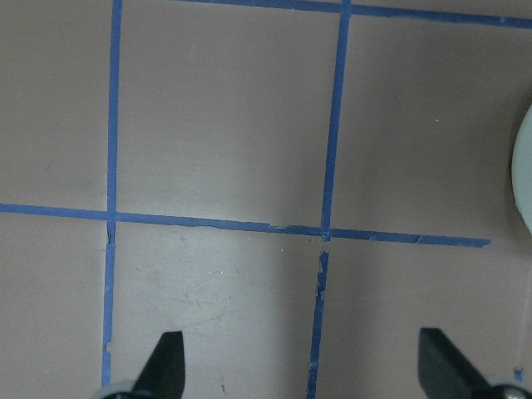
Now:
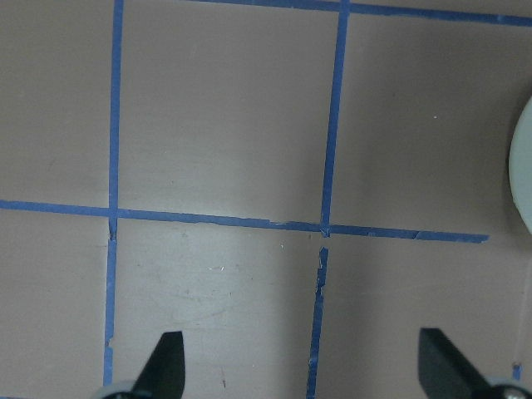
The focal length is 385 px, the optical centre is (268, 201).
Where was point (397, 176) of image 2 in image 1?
[399, 180]
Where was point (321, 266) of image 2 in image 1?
[321, 270]
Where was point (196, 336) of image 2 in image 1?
[195, 340]
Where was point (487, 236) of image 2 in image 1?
[489, 240]
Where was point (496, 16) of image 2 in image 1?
[499, 18]
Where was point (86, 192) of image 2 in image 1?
[83, 195]
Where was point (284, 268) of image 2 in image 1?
[284, 273]
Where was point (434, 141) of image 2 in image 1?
[436, 144]
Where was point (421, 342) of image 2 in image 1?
on the gripper
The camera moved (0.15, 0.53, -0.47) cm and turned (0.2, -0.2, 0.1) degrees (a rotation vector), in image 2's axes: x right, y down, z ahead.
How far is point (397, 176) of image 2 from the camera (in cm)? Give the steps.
In image 1: (399, 180)
Lens distortion: small
Corrected for the turn = (399, 180) rotated by (-0.2, 0.2, -0.1) degrees = (400, 181)
Parallax in y = 181 − 176 = 5 px, too small to triangulate
Depth ≈ 42.8 cm
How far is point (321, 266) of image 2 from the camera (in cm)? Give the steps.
In image 1: (321, 270)
Lens distortion: small
Corrected for the turn = (321, 270) rotated by (-0.2, 0.2, -0.1) degrees = (323, 271)
Parallax in y = 271 − 266 = 5 px, too small to triangulate
Depth ≈ 44.0 cm
